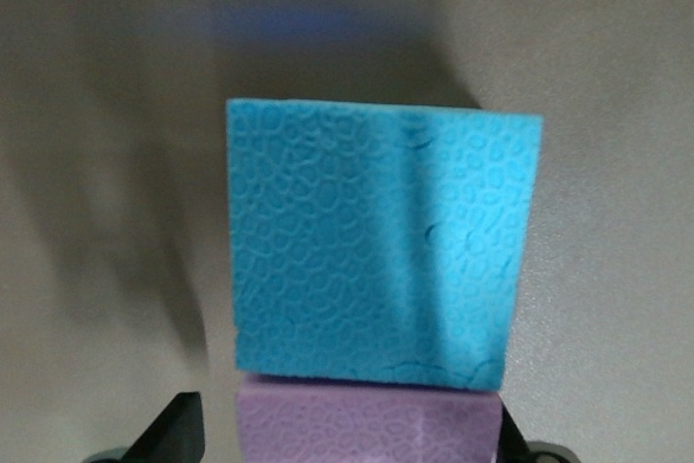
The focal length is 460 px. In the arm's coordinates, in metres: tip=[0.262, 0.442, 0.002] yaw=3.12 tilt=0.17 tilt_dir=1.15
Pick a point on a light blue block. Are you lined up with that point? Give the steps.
Light blue block: pixel (384, 251)
Spot straight below the gripper: (341, 381)
Offset right in the picture ≈ 0.017 m
Offset up in the picture ≈ 0.072 m
Picture right, in the arm's axes = (cos(yaw), sin(yaw)) = (cos(3.12), sin(3.12)) = (-1.000, 0.022)
Picture up, in the arm's axes = (-sin(yaw), cos(yaw)) = (-0.022, -1.000)
Move = offset right × picture right + offset up × picture up = 0.017 × (-1.000, 0.022) + 0.072 × (-0.022, -1.000) = (-0.019, -0.072) m
New position = tip + move = (0.262, 0.442) + (-0.019, -0.072) = (0.243, 0.370) m
Length of the move = √((-0.019)² + (-0.072)²) = 0.074 m
Lined up (within 0.02 m)? 0.074 ≥ 0.02, so no
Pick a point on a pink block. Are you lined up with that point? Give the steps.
Pink block: pixel (366, 452)
Spot straight below the gripper: (341, 381)
Offset right in the picture ≈ 0.014 m
Offset up in the picture ≈ 0.023 m (as if seen from straight overhead; perspective puts the point's pixel below the landing spot)
Picture right, in the arm's axes = (cos(yaw), sin(yaw)) = (cos(3.12), sin(3.12)) = (-1.000, 0.022)
Picture up, in the arm's axes = (-sin(yaw), cos(yaw)) = (-0.022, -1.000)
Move = offset right × picture right + offset up × picture up = 0.014 × (-1.000, 0.022) + 0.023 × (-0.022, -1.000) = (-0.015, -0.023) m
New position = tip + move = (0.262, 0.442) + (-0.015, -0.023) = (0.247, 0.419) m
Length of the move = √((-0.015)² + (-0.023)²) = 0.027 m
Lined up (within 0.02 m)? 0.027 ≥ 0.02, so no
